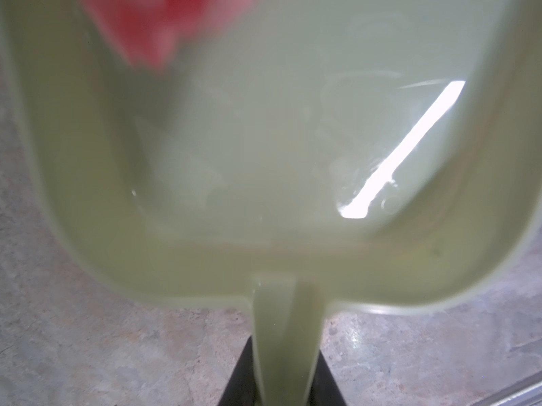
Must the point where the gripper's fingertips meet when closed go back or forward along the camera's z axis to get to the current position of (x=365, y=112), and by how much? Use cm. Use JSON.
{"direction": "back", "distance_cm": 2.0}

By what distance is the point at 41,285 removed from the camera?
10.7cm

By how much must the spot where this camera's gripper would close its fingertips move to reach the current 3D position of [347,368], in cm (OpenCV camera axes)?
(4.3, 3.4, 3.4)

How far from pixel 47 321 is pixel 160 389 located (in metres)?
0.074

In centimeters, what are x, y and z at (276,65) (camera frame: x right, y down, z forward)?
(0.2, -3.8, 6.9)

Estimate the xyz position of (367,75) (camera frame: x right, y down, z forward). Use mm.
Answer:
(29, -35, 68)

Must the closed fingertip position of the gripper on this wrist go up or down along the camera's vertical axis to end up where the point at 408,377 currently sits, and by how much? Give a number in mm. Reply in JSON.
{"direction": "down", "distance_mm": 41}

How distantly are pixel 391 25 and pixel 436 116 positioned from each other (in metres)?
0.029

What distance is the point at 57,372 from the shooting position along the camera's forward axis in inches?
5.36

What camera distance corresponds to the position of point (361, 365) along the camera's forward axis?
4.86 inches

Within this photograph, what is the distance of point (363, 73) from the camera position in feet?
0.222

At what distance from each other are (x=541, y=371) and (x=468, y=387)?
3.8cm

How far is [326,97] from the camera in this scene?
0.071 m

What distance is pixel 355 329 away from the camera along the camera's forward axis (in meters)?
0.112

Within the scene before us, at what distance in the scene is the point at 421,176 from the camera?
80mm

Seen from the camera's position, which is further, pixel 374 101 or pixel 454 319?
pixel 454 319

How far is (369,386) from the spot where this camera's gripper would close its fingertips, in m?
0.087

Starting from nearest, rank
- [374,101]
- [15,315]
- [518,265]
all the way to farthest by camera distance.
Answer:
[374,101] < [518,265] < [15,315]

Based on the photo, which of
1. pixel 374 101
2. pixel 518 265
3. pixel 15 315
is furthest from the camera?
pixel 15 315

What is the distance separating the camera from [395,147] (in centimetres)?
7.5

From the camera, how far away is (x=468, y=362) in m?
0.119

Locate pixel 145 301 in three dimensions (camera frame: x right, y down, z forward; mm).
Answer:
(-59, 44, 106)

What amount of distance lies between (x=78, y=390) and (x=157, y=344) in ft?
0.254

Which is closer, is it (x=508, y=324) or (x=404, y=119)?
(x=404, y=119)

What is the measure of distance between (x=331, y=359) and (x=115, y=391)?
0.458 ft

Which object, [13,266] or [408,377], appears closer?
[13,266]

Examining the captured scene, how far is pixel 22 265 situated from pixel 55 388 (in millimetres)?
99
